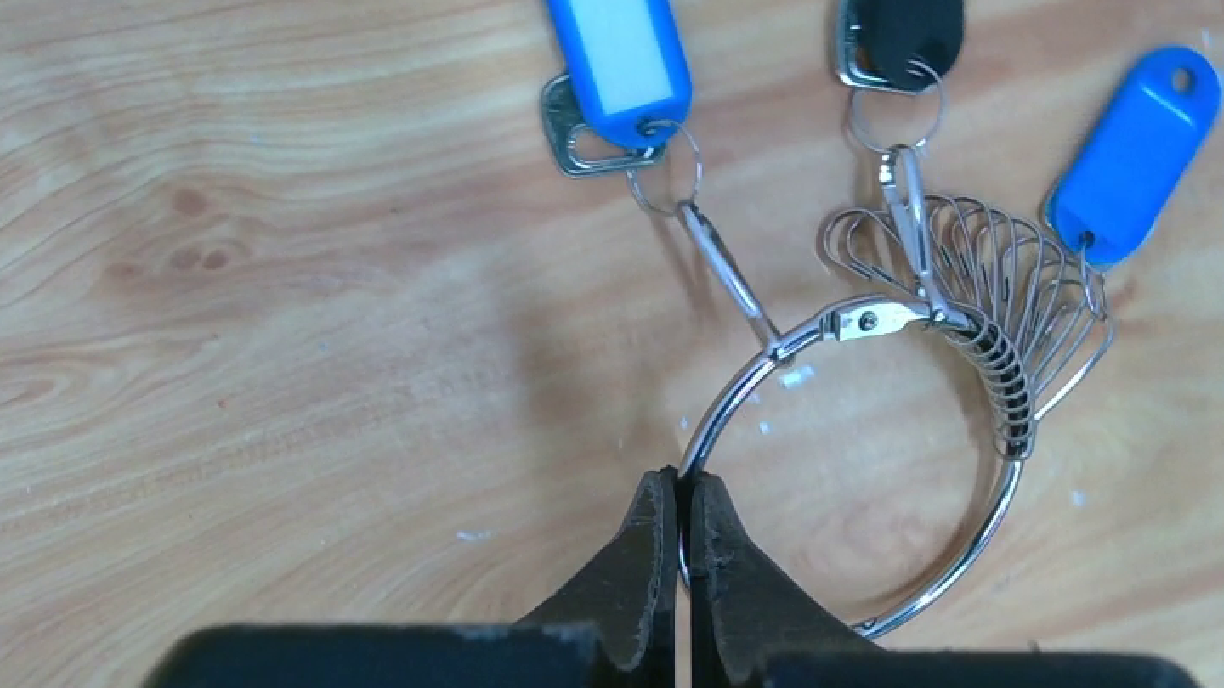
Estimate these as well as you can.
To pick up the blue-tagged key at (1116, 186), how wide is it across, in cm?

It's about 2.1 centimeters across.

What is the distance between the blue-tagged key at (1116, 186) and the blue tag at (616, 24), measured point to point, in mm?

They're about 110 millimeters apart.

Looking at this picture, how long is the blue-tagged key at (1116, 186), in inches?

1.9 inches or so.

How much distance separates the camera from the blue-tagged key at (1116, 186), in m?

About 0.156 meters from the camera.

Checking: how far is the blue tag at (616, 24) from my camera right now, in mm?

134 millimeters.

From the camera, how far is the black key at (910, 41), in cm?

I'd say 14.5 centimeters.

